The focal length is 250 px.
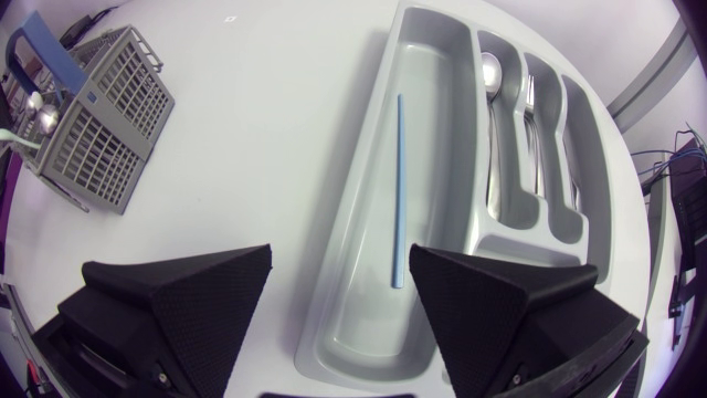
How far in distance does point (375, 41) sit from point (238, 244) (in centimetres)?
27.2

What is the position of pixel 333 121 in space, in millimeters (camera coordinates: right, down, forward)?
(-9, -59, 224)

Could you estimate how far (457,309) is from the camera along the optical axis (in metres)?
0.066

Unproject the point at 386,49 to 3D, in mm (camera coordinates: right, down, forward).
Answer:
(36, -115, 187)

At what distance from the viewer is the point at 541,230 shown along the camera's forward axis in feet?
0.465

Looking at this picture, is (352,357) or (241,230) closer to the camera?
(352,357)

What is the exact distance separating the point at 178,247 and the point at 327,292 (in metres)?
0.138

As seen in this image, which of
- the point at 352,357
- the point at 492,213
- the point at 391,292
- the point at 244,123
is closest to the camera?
the point at 352,357

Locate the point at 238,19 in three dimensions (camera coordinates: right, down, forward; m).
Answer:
(-0.160, -0.253, 0.296)

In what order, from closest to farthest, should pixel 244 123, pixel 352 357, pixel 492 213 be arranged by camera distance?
pixel 352 357, pixel 492 213, pixel 244 123

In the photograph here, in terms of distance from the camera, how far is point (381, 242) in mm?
183

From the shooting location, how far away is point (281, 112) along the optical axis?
22.7 cm

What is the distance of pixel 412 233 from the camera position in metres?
0.186

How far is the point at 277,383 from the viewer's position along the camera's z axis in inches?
5.58

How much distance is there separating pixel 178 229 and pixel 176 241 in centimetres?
1.1

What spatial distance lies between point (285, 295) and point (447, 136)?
196 mm

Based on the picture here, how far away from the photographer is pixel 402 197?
19.6 cm

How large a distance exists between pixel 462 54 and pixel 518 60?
0.070m

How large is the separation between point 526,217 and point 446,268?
139mm

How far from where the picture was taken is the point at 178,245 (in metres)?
0.177

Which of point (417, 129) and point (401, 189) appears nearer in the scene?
point (401, 189)

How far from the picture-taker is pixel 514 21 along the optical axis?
34.6 centimetres

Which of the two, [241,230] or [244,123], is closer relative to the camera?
[241,230]
